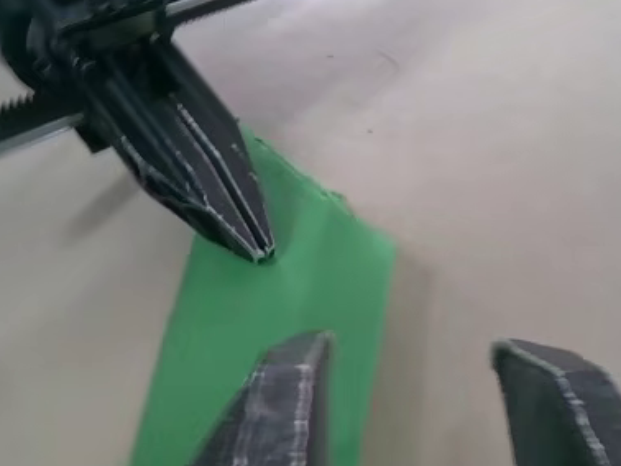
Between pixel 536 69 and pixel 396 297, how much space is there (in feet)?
0.28

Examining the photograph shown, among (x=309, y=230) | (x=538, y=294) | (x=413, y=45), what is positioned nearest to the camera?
(x=538, y=294)

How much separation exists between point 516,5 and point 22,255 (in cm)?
18.5

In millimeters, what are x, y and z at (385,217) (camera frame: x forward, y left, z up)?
(174, -20, 4)

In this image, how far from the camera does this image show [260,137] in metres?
0.22

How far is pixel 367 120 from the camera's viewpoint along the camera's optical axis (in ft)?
0.66

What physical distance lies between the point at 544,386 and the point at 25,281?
0.18 m

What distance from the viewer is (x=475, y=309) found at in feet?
0.48

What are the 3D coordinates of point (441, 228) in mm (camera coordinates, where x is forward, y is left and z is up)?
(165, -34, 1)

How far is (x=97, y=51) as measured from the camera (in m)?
0.18

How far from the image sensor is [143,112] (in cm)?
18.0

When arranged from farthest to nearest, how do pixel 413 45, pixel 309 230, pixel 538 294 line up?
pixel 413 45
pixel 309 230
pixel 538 294

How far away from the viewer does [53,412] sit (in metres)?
0.18

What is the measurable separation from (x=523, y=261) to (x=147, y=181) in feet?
0.33

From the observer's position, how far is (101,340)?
187mm

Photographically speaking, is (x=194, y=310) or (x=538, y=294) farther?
(x=194, y=310)

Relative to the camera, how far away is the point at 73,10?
0.576ft

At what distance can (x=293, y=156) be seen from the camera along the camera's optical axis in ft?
0.67

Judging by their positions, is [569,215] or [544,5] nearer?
[569,215]

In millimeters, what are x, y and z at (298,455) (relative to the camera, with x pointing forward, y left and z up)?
(66, 1, -23)

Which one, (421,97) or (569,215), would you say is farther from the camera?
(421,97)

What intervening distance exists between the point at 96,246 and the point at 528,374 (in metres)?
0.16

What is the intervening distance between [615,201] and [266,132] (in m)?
0.11
